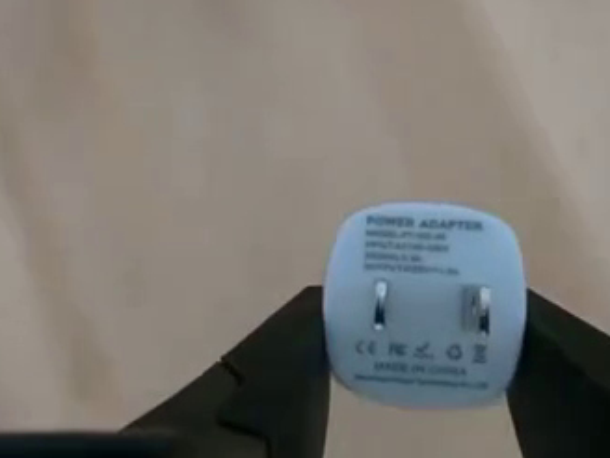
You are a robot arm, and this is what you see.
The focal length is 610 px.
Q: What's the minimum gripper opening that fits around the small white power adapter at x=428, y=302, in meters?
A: Roughly 0.029 m.
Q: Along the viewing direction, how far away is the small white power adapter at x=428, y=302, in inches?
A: Depth: 3.4 in.
